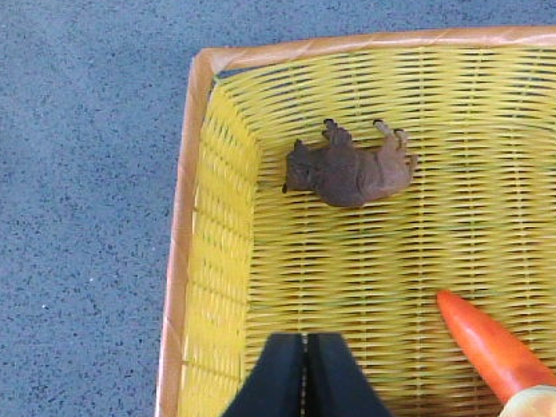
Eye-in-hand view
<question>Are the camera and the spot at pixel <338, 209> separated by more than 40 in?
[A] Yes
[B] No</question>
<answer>B</answer>
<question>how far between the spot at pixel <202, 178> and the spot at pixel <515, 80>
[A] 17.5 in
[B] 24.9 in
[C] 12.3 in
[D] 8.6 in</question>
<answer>D</answer>
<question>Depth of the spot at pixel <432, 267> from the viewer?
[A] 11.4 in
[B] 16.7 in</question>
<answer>B</answer>
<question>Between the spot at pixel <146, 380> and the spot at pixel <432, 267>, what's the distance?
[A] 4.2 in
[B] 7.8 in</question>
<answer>B</answer>
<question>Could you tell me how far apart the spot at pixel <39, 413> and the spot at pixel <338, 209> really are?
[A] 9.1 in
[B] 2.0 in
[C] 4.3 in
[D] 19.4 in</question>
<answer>A</answer>
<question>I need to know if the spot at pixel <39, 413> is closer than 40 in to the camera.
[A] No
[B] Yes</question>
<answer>B</answer>
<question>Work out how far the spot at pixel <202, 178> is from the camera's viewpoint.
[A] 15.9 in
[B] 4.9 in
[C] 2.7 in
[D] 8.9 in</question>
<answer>A</answer>
